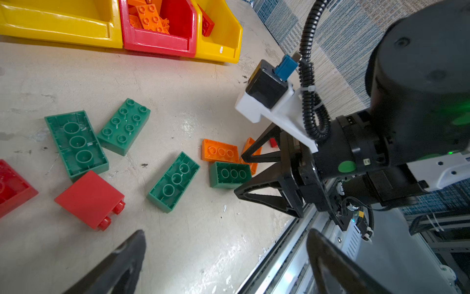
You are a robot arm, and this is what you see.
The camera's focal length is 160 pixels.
Input: Hey, how wide's the green lego @ column 169, row 189? Report lengths in mm.
Output: 31 millimeters.
